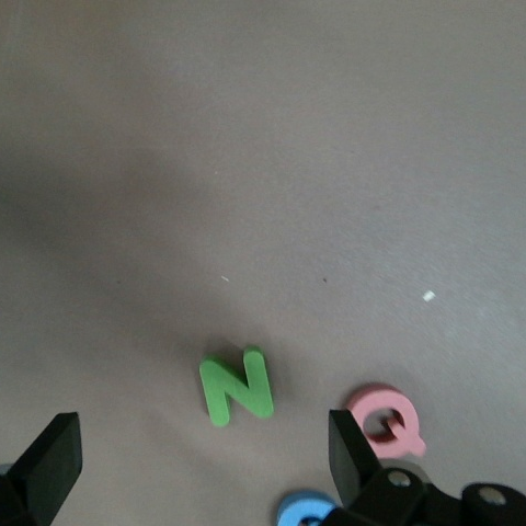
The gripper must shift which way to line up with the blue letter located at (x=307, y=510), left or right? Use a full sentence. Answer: With the gripper as reference, the blue letter located at (x=307, y=510) sits to the right.
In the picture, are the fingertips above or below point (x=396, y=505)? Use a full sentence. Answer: The fingertips appear above point (x=396, y=505) in the picture.
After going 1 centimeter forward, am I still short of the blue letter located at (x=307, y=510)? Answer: Yep
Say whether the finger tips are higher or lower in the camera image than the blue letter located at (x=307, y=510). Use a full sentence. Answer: In the camera image, the finger tips appear higher than the blue letter located at (x=307, y=510).
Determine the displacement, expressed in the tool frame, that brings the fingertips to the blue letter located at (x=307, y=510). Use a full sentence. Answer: The fingertips will meet the blue letter located at (x=307, y=510) after a gripper-frame move of 4.6 cm to the right, 5.8 cm down and 2.5 cm forward.
